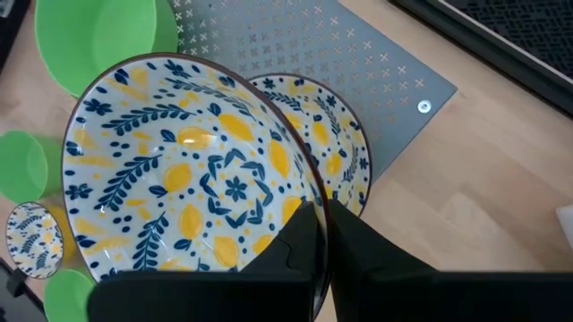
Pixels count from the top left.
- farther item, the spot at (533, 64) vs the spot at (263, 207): the spot at (533, 64)
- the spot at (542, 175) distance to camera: 305 mm
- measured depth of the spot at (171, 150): 150 mm
